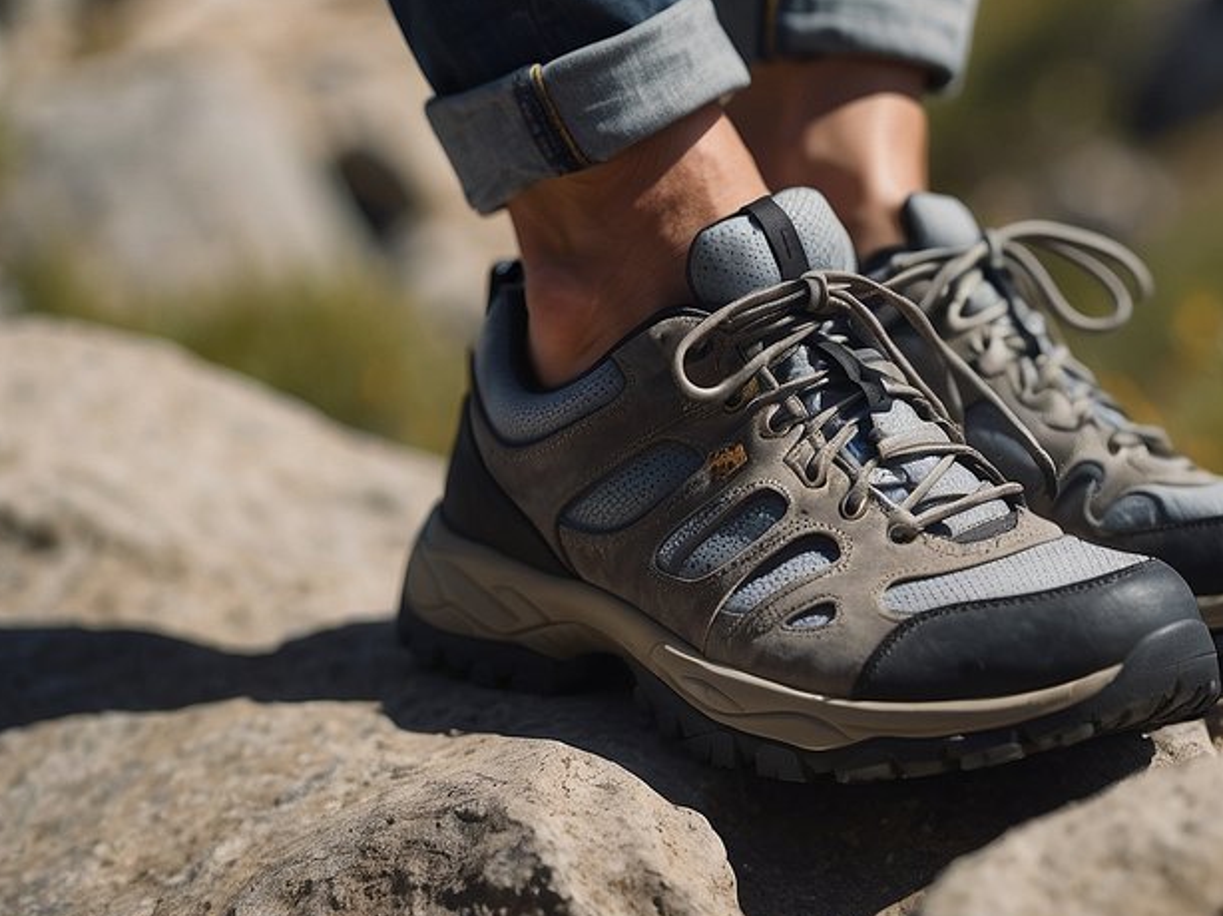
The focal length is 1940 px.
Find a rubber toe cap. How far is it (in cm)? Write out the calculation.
Pixel: (1028, 638)
Opposite edges: (859, 682), (1194, 596)
Span in pixels = √((1194 − 859)² + (682 − 596)²) = 346 px
Actual span ≈ 10.6 cm
Distance from the camera = focal length × actual span ÷ span in pixels = 1940 × 10.6 ÷ 346 = 59.4 cm
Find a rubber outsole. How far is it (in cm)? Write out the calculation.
Pixel: (1110, 707)
Opposite edges: (407, 650), (1198, 715)
Span in pixels = √((1198 − 407)² + (715 − 650)²) = 794 px
Actual span ≈ 24.7 cm
Distance from the camera = focal length × actual span ÷ span in pixels = 1940 × 24.7 ÷ 794 = 60.4 cm
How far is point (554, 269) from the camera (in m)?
0.687
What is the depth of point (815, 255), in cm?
66.3
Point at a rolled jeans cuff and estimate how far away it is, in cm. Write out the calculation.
Pixel: (586, 102)
Opposite edges: (451, 160), (732, 44)
Span in pixels = √((732 − 451)² + (160 − 44)²) = 304 px
Actual span ≈ 10.0 cm
Distance from the camera = focal length × actual span ÷ span in pixels = 1940 × 10.0 ÷ 304 = 63.8 cm
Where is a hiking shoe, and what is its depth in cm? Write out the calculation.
Pixel: (783, 536)
Opposite edges: (465, 429), (1220, 682)
Span in pixels = √((1220 − 465)² + (682 − 429)²) = 796 px
Actual span ≈ 26.5 cm
Distance from the camera = focal length × actual span ÷ span in pixels = 1940 × 26.5 ÷ 796 = 64.6 cm
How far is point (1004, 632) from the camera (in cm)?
59.2
